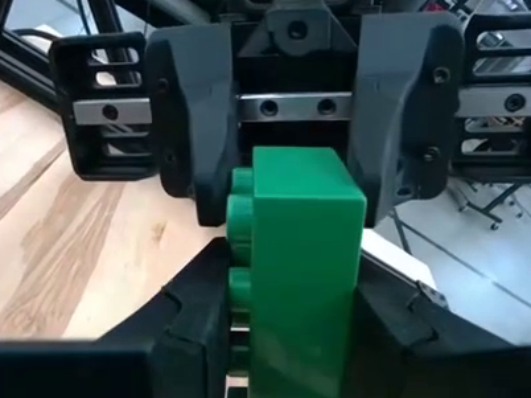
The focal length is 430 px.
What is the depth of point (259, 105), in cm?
15.4
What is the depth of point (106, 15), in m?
0.441
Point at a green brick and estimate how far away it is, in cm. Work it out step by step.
Pixel: (296, 279)
Endpoints: (229, 282), (357, 282)
Apparent span = 357 - 229 = 128 px
Actual span ≈ 2.4 cm
Depth = focal length · actual span / apparent span = 430 · 2.4 / 128 = 8.1 cm
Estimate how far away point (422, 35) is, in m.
0.124
